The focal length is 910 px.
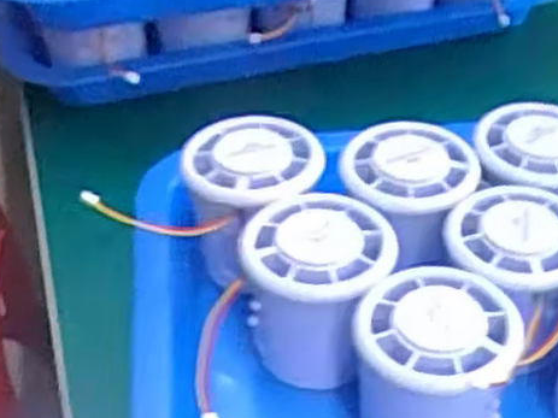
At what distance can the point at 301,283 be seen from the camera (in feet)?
1.049

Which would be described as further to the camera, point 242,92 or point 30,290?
point 30,290

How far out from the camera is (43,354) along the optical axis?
1.295 m

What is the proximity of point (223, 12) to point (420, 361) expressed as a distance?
9.41 inches

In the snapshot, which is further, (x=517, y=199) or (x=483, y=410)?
(x=517, y=199)

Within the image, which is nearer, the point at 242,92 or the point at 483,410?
the point at 483,410

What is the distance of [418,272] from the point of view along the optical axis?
0.316 meters

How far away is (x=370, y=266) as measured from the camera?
322 mm

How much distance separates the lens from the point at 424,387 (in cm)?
28.3

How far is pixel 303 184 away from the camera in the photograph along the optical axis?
0.358m

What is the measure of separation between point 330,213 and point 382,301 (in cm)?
4.8

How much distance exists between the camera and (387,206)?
0.348 meters

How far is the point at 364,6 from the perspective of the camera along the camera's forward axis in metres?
0.476

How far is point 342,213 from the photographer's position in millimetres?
343

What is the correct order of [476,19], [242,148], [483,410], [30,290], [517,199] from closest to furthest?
[483,410] → [517,199] → [242,148] → [476,19] → [30,290]

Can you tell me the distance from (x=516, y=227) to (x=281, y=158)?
0.321ft

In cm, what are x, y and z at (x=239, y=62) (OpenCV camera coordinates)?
(-2.0, -7.6, 49.3)

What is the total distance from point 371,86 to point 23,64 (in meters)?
0.199

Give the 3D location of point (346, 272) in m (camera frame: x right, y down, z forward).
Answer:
(0.024, 0.023, 0.322)

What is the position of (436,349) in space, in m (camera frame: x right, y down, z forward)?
(0.051, 0.046, 0.290)

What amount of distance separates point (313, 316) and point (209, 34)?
0.207m

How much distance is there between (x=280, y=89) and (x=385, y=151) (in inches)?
6.91

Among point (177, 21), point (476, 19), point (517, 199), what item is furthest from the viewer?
point (476, 19)
